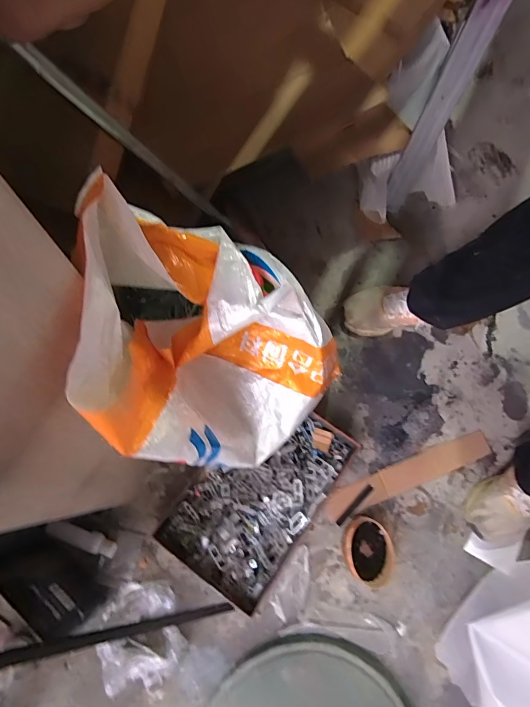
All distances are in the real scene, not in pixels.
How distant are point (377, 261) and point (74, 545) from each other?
3.102 feet

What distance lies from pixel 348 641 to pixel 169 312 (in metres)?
0.721

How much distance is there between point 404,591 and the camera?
85.4cm

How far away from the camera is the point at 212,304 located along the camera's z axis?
47.5 centimetres

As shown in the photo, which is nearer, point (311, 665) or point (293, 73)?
point (311, 665)

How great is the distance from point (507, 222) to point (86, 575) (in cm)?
102.1

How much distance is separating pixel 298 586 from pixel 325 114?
3.153ft

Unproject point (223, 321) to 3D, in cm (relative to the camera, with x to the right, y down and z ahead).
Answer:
(-4.8, -3.7, 47.7)

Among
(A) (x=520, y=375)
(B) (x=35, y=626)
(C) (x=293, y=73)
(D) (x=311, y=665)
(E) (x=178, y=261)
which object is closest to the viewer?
(E) (x=178, y=261)

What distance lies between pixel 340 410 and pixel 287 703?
558mm

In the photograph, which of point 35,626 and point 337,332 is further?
point 337,332

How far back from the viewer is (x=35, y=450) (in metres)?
0.403

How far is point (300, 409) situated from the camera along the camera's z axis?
0.582 metres

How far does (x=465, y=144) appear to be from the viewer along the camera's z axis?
1160 millimetres

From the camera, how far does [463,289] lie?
810mm

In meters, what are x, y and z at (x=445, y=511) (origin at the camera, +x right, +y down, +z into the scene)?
(0.395, 0.345, 0.908)

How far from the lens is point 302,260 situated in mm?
1053

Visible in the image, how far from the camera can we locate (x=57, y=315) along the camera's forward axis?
1.056 feet

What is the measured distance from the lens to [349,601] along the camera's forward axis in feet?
2.763

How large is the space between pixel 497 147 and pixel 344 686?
136.9cm

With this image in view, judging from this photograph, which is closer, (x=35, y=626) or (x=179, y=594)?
(x=35, y=626)

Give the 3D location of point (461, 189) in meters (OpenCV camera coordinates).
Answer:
(0.541, -0.449, 1.139)

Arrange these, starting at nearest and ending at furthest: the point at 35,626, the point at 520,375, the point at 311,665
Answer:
the point at 35,626
the point at 311,665
the point at 520,375
